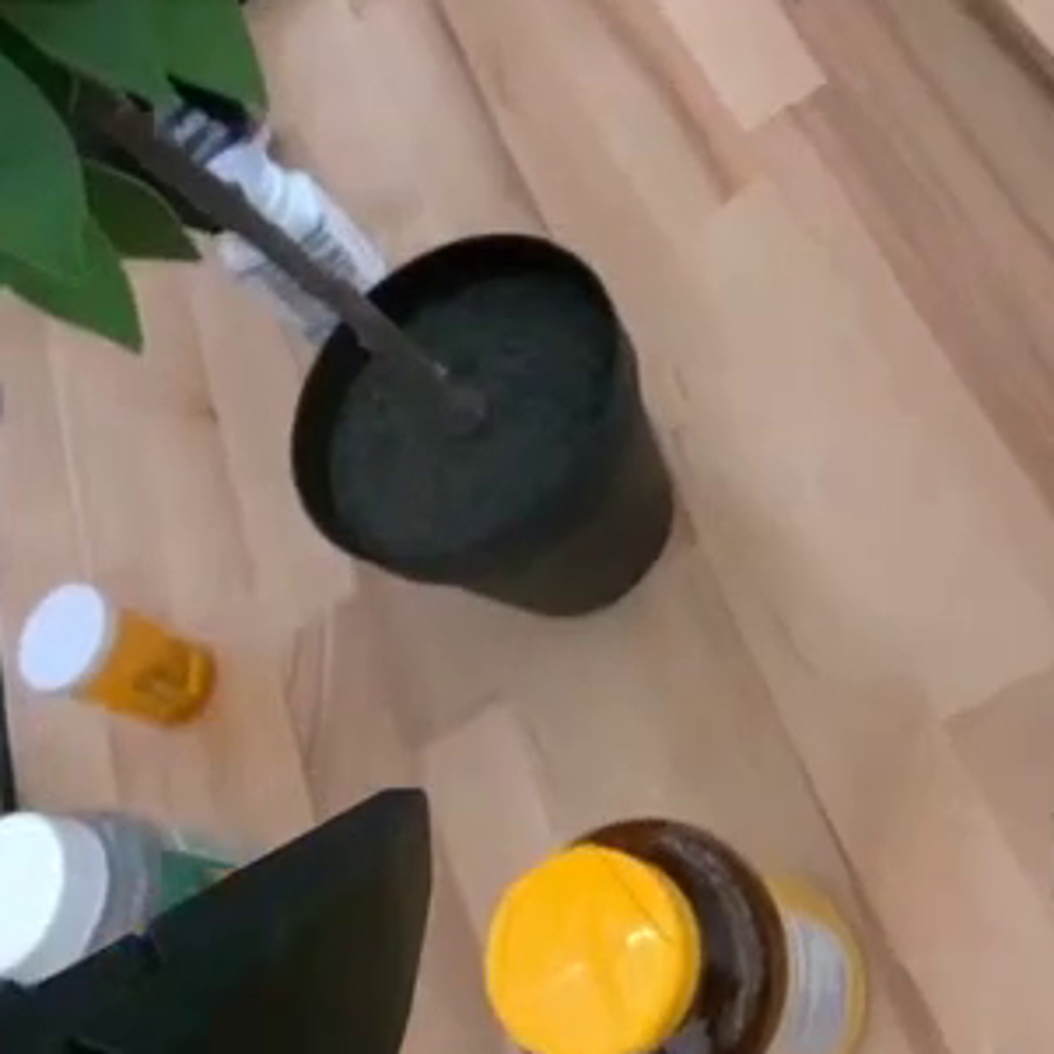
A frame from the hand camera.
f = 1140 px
- If the yellow cap at (593, 933) and the black plant pot at (512, 505) were each laid flat in a case, which would need the longer case, the black plant pot at (512, 505) or the yellow cap at (593, 933)?
= the black plant pot
- If held right in front of the wrist camera, which would block more of the view, the yellow cap at (593, 933) or the black plant pot at (512, 505)?
= the black plant pot
